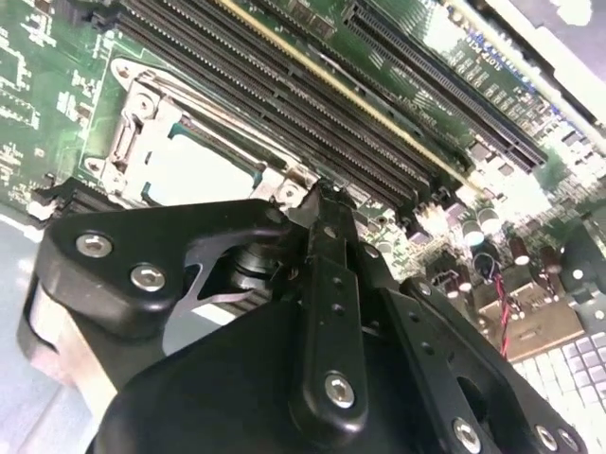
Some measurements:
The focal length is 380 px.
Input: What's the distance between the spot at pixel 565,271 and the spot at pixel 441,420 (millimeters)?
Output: A straight line from the spot at pixel 565,271 to the spot at pixel 441,420 would be 144mm long.
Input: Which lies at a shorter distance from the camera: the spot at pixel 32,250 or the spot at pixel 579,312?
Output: In this photo, of the spot at pixel 32,250 and the spot at pixel 579,312, the one closer to the camera is the spot at pixel 579,312.
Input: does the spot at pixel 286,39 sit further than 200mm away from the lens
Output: No.
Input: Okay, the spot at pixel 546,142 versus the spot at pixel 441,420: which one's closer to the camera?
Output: Looking at the spot at pixel 546,142 and the spot at pixel 441,420, what sits nearer the lens is the spot at pixel 441,420.
